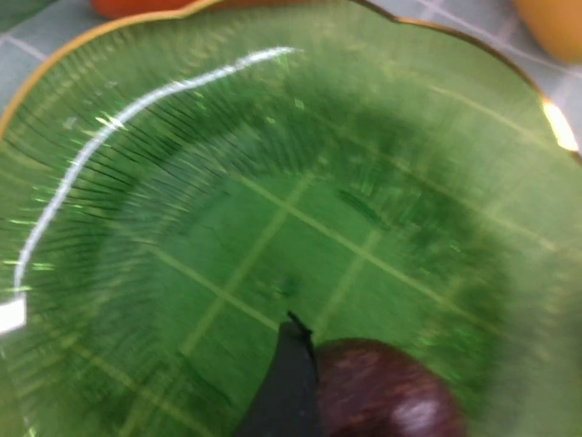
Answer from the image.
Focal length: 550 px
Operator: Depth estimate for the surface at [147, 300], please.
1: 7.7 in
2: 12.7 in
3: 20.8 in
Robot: 1
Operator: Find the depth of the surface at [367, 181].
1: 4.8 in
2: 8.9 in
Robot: 2
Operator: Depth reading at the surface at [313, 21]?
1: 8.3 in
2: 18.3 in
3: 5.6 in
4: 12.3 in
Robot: 1
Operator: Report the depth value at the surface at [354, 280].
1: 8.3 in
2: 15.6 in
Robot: 1
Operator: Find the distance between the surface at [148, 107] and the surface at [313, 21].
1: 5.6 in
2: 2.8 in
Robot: 2
